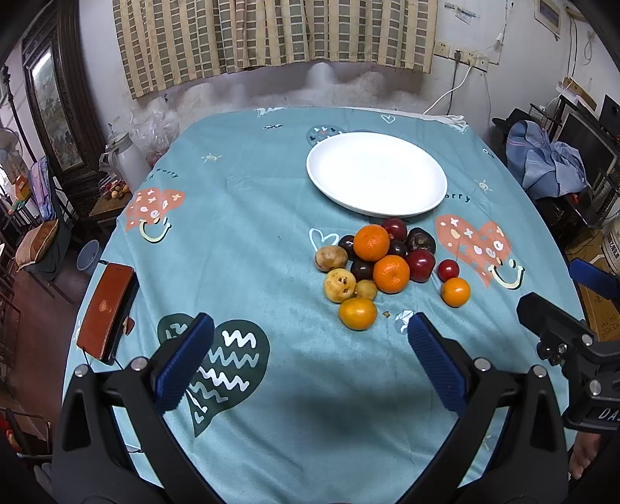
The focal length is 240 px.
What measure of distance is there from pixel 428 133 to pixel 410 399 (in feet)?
1.970

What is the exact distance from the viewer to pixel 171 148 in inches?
20.36

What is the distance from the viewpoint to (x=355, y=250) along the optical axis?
279 millimetres

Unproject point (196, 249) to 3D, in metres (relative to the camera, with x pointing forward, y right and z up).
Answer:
(0.327, -0.169, -0.005)

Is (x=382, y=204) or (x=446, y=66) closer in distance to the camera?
(x=382, y=204)

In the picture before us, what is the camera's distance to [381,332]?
0.834 feet

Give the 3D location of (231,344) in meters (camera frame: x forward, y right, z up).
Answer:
(0.241, -0.088, -0.111)

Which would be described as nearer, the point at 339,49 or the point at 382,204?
the point at 382,204

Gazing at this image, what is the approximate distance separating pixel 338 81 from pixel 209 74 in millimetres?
592

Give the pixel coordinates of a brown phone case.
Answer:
(107, 310)

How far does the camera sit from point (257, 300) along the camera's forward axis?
0.280 m

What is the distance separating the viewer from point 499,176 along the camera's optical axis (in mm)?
411

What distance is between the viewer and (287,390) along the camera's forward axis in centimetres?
21.4

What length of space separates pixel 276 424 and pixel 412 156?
0.503 m

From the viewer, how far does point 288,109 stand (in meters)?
0.617

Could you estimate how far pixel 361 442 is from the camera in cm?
17.3

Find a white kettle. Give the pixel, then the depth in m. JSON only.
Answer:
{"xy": [124, 155], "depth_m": 0.699}

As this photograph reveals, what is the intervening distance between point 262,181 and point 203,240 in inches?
6.06

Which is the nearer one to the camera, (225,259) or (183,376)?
(183,376)
